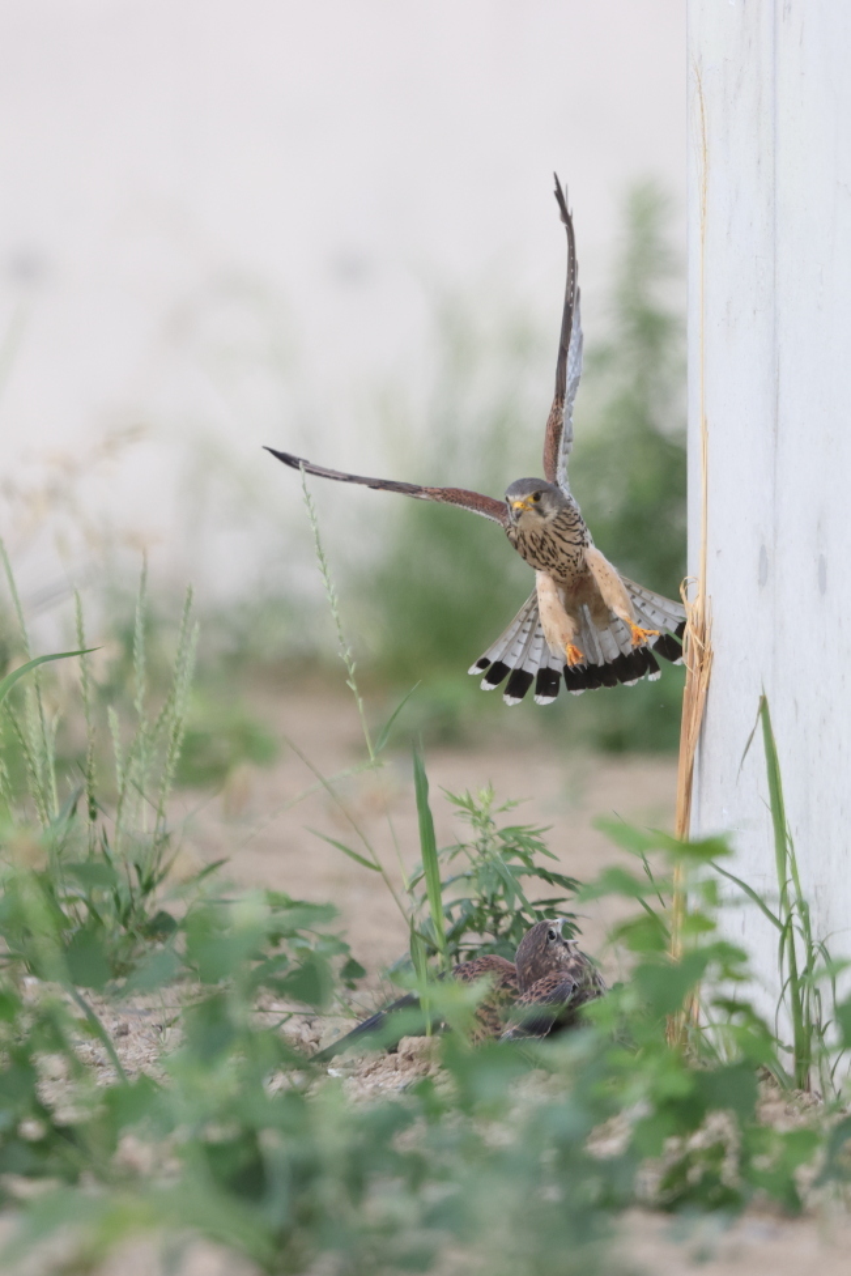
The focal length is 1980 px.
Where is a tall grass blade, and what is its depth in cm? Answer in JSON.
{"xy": [786, 902], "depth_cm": 170.3}
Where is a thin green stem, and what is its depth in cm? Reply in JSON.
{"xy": [337, 619], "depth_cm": 183.0}
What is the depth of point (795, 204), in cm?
175.0
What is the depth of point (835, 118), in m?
1.684
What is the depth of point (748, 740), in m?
1.797
